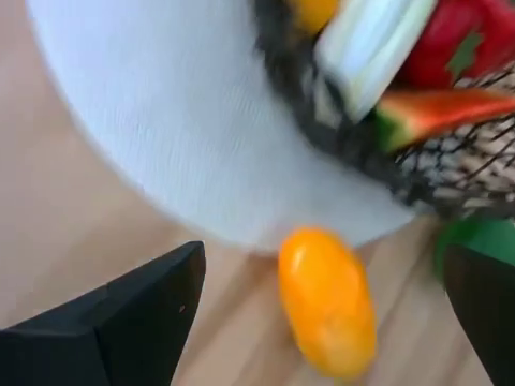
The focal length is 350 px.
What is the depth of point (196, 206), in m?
0.21
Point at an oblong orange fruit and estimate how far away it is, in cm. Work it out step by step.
Position in the image: (325, 302)
Endpoints: (285, 314), (370, 295)
Span in the image = √((370 - 285)² + (314 - 295)²) = 87 px
True span ≈ 5.4 cm
Depth = focal length · true span / span in the image = 350 · 5.4 / 87 = 21.7 cm
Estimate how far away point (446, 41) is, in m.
0.23
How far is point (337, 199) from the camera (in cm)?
26.5
